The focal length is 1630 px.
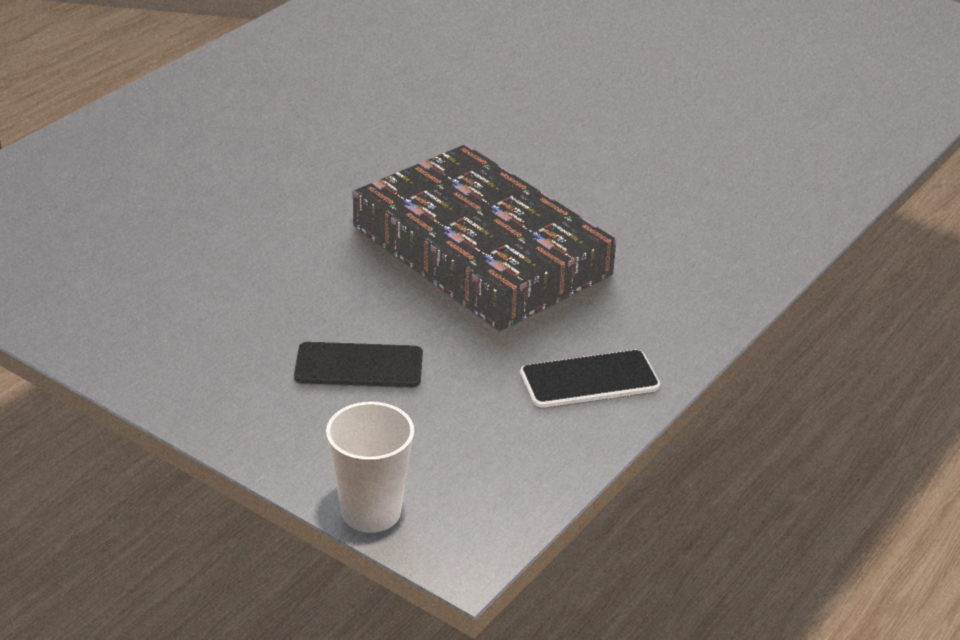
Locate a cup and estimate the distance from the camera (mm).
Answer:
(370, 477), 1594 mm

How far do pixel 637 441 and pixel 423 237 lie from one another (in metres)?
0.394

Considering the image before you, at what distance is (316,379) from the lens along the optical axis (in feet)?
6.022

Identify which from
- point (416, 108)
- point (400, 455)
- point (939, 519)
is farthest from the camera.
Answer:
point (939, 519)

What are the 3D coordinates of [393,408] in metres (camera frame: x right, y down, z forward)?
(-0.087, 0.089, 1.637)

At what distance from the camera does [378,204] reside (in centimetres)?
204.1

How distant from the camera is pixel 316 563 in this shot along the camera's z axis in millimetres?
2766

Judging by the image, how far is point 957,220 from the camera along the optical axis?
3685 mm

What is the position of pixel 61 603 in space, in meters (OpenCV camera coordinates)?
(-0.688, 0.466, 2.676)

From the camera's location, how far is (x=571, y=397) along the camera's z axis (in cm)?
182.2

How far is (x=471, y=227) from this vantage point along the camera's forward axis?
200.6 cm

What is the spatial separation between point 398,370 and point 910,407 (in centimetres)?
159.7

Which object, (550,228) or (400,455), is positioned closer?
(400,455)

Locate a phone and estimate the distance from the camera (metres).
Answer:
(359,364), 1.857 metres

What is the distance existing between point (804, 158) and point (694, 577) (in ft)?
2.736

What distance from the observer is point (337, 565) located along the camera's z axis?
9.068ft

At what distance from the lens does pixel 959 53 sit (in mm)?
2536

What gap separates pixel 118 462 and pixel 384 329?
118.9 centimetres

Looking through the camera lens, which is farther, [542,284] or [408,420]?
[542,284]
